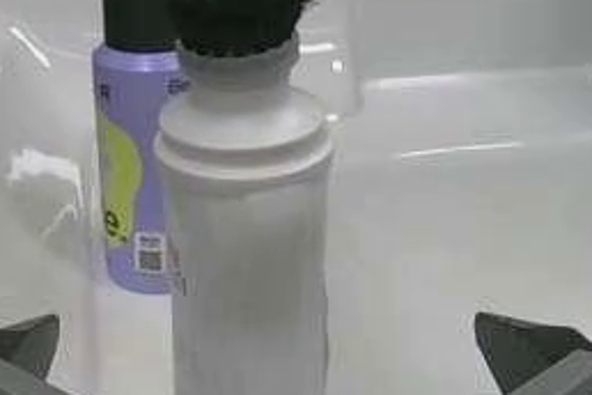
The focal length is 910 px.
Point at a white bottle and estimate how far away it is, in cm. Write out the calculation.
Location: (246, 194)
Edges: (168, 191), (326, 191)
Size in pixels = 326 - 168 = 158 px
Actual size ≈ 3.5 cm
Depth = focal length · actual size / size in pixels = 910 · 3.5 / 158 = 20.2 cm
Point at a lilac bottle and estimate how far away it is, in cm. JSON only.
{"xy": [136, 132], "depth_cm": 32.0}
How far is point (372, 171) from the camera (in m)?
0.476
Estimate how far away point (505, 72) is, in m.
0.564
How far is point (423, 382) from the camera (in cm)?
44.2
